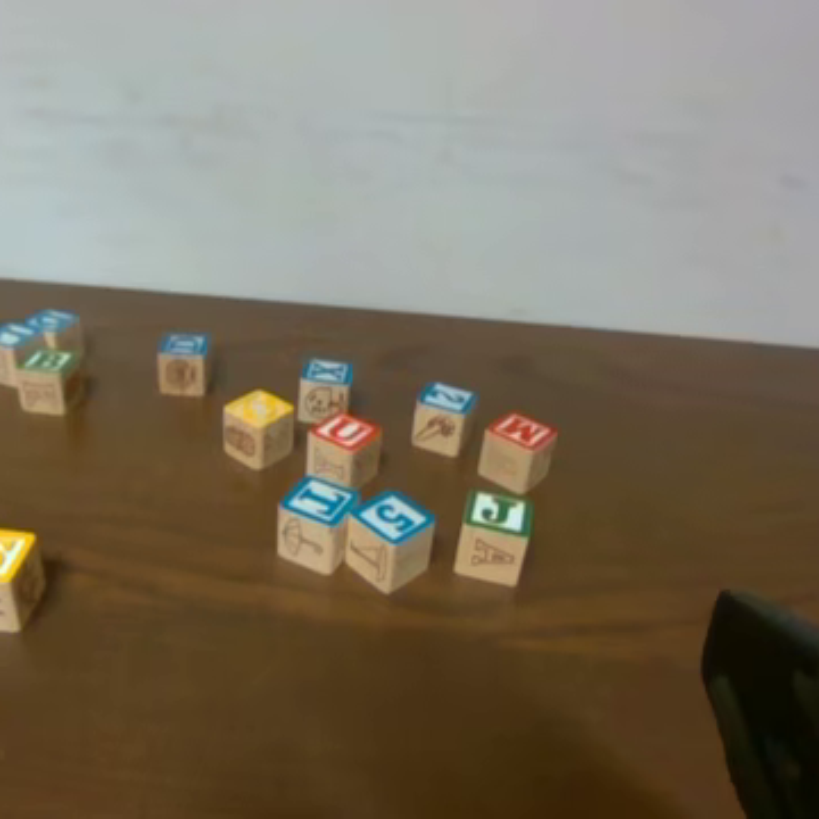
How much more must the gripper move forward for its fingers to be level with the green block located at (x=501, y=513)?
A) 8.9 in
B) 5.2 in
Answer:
A
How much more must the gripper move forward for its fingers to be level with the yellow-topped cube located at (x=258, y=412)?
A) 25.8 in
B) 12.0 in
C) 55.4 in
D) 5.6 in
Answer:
B
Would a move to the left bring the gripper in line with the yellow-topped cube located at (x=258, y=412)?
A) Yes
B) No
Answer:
A
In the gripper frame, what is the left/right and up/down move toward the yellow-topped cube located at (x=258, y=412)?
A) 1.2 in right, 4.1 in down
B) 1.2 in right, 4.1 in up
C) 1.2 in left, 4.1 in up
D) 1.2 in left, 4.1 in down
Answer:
D
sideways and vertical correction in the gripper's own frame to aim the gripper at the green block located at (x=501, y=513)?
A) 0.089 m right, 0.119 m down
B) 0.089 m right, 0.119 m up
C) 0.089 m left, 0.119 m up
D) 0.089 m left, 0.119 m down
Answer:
A
